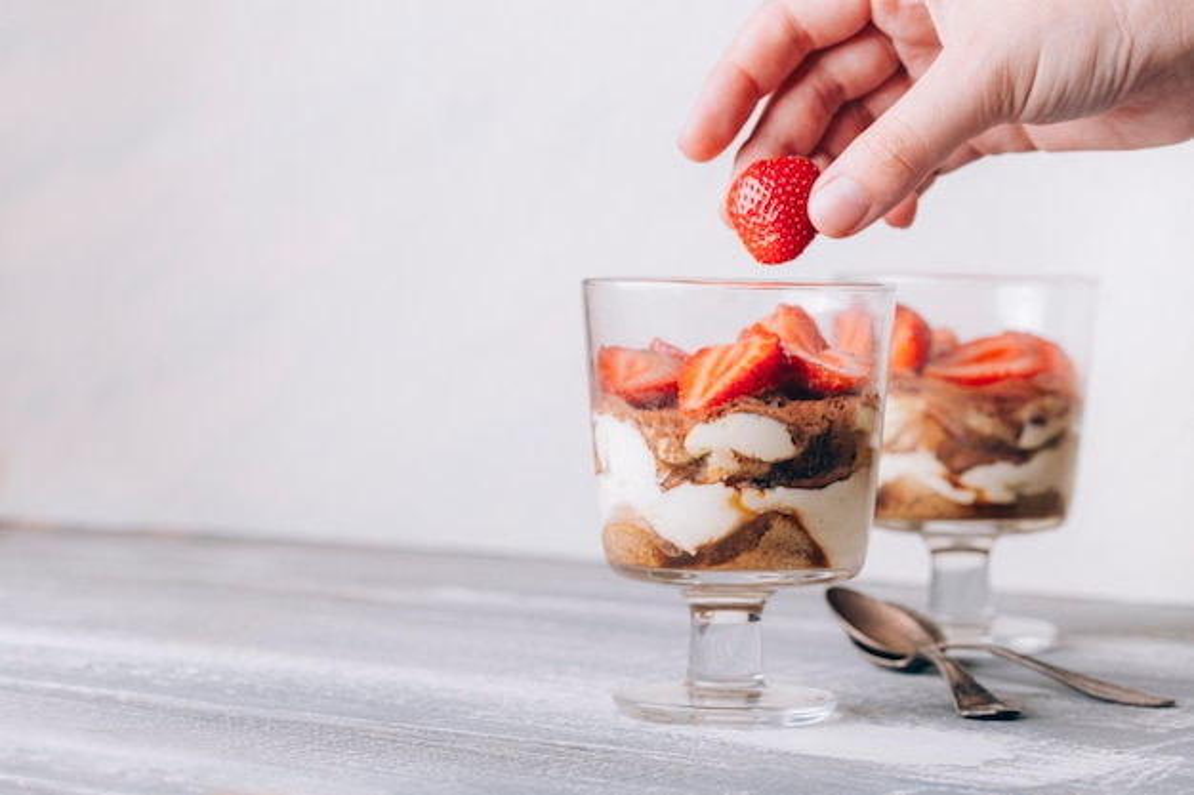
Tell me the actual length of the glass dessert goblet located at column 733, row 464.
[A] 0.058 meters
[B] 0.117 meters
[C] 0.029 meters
B
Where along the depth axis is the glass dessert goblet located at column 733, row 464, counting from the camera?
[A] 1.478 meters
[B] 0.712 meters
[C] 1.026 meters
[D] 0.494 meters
B
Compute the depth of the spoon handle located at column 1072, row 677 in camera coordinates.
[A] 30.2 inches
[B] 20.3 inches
A
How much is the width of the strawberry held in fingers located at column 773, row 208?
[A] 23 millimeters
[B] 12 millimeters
A
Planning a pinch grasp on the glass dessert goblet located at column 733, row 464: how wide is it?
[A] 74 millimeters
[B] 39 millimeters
A
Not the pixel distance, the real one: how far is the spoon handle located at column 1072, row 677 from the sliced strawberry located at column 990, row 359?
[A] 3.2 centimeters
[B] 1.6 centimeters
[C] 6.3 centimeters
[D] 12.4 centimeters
D
